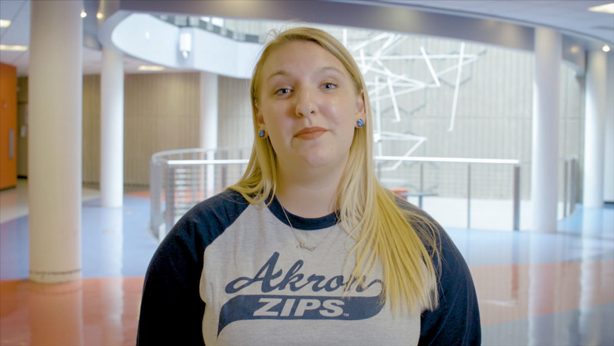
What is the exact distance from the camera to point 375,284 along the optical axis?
3.95ft

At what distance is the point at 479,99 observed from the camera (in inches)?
479

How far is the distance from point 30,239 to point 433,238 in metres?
4.04

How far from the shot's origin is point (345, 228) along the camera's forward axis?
4.10 ft

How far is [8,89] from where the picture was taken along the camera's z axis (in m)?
12.2

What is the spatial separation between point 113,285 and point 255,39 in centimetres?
867

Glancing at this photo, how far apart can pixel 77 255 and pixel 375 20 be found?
3.92m

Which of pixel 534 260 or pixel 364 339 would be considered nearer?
pixel 364 339

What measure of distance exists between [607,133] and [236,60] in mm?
7137

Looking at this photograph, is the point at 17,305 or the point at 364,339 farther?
the point at 17,305

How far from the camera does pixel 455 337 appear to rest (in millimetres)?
1306

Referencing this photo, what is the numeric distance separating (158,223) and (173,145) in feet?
24.5

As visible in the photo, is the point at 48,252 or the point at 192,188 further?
the point at 192,188

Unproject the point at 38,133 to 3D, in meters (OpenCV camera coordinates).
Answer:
(-2.05, -0.30, 4.45)

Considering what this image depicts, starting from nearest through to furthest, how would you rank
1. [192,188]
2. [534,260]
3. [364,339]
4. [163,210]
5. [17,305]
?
[364,339]
[17,305]
[534,260]
[192,188]
[163,210]

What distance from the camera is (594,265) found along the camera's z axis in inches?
213

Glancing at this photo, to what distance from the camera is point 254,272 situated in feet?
3.87

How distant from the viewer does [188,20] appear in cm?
1053

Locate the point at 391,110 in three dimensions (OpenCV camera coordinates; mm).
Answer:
(1830, -1362, 12656)

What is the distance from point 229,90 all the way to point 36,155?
940 centimetres

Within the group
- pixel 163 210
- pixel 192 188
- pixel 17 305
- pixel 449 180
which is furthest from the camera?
pixel 449 180

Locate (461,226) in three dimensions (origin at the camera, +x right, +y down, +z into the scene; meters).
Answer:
(2.10, 0.72, 7.89)

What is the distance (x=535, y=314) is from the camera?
3.90 meters
